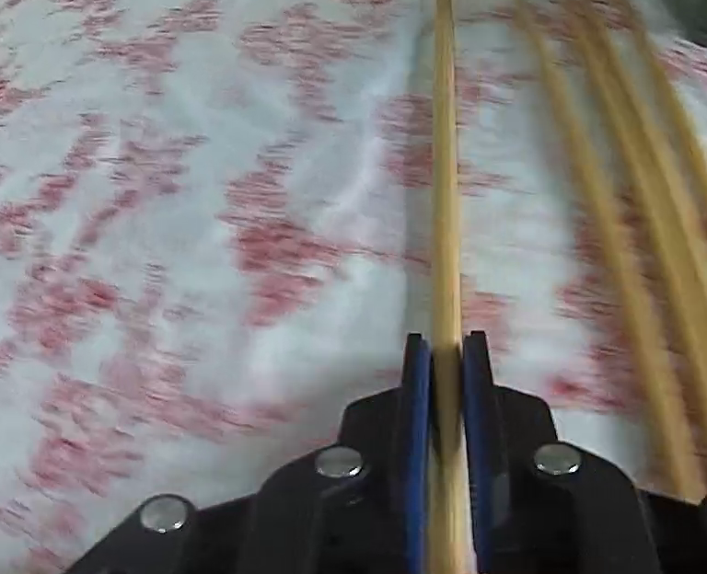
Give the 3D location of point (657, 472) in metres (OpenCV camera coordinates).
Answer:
(0.064, 0.043, 0.107)

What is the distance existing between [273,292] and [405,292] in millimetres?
34

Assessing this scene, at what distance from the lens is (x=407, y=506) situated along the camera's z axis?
0.070 metres

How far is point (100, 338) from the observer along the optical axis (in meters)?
0.144

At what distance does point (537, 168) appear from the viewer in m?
0.153

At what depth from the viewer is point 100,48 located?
8.57 inches

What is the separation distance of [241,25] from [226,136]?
0.065 m

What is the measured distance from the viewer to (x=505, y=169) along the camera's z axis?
0.505 feet

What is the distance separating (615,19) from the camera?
0.184 metres

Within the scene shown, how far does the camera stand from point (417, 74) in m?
0.179

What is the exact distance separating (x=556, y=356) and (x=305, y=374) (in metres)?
0.059

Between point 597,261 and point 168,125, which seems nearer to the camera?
point 597,261

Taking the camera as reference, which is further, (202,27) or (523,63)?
(202,27)

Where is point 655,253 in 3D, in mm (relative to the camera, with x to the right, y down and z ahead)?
(79, -7, 133)

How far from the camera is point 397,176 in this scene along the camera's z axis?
0.158m

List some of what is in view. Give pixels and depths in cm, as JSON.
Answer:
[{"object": "bench", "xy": [78, 213], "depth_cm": 16.8}]

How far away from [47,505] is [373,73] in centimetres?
16.6

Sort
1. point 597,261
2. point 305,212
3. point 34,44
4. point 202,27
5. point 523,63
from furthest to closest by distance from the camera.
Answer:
point 34,44, point 202,27, point 523,63, point 305,212, point 597,261
